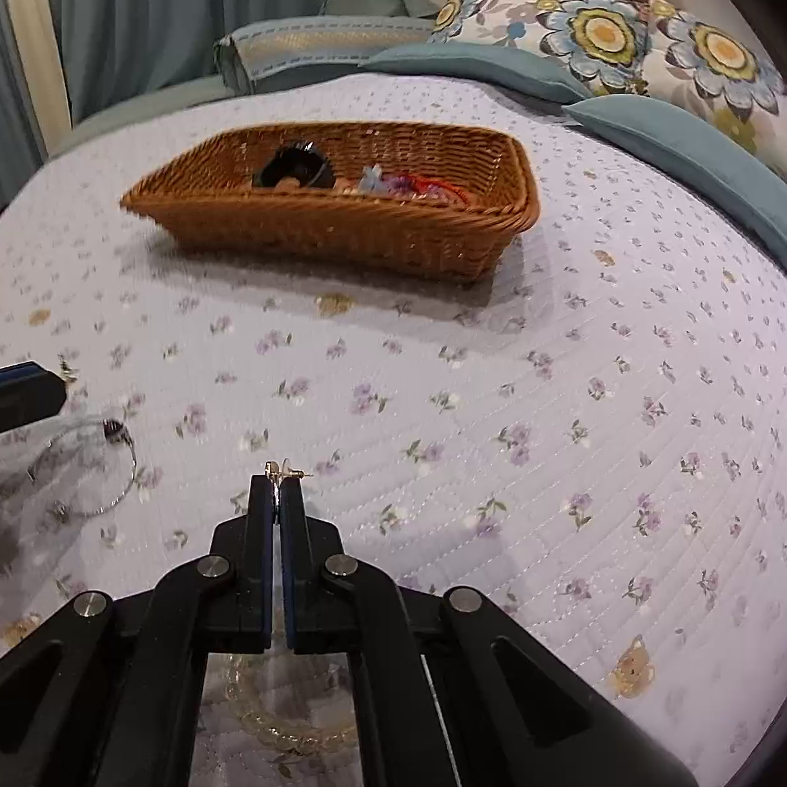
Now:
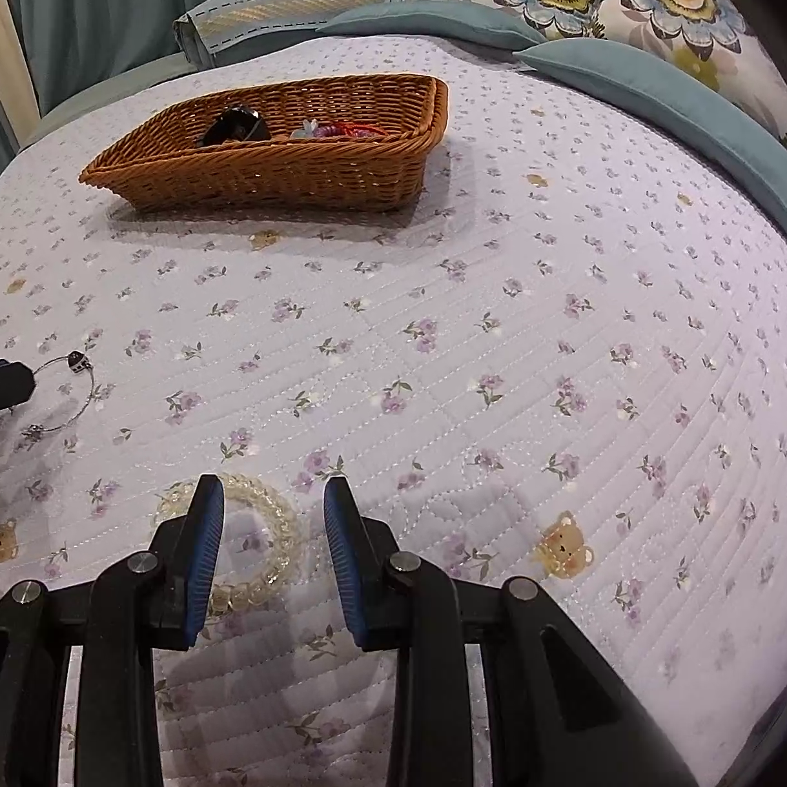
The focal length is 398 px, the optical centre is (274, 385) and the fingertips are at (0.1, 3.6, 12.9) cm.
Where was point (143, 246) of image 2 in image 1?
[190, 293]
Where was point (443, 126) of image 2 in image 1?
[537, 200]
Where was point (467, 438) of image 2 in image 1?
[559, 565]
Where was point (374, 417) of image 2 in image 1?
[468, 540]
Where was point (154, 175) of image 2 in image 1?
[210, 214]
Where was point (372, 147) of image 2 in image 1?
[474, 220]
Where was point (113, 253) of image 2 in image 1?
[155, 296]
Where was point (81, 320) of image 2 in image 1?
[117, 377]
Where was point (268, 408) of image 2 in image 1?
[350, 522]
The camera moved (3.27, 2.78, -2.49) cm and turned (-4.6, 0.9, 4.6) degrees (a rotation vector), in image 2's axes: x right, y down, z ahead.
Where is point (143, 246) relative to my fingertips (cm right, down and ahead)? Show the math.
Match in image 1: (190, 293)
Lens distortion: too large to triangulate
Depth: about 27.1 cm
Right of the camera: about -9.7 cm
Down from the camera: about -10.4 cm
Offset = (right, down, depth) - fingertips = (-9.7, -10.4, 27.1) - (0.1, 3.6, 12.9) = (-9.8, -14.0, 14.2) cm
Between the fingers? no
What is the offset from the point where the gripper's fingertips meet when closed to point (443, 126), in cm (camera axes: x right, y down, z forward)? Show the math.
Match in image 1: (537, 200)
Lens distortion: too large to triangulate
Depth: about 18.2 cm
Right of the camera: about 10.0 cm
Down from the camera: about -15.3 cm
Offset = (right, down, depth) - fingertips = (10.0, -15.3, 18.2) - (0.1, 3.6, 12.9) = (9.9, -18.9, 5.3) cm
Between the fingers? no
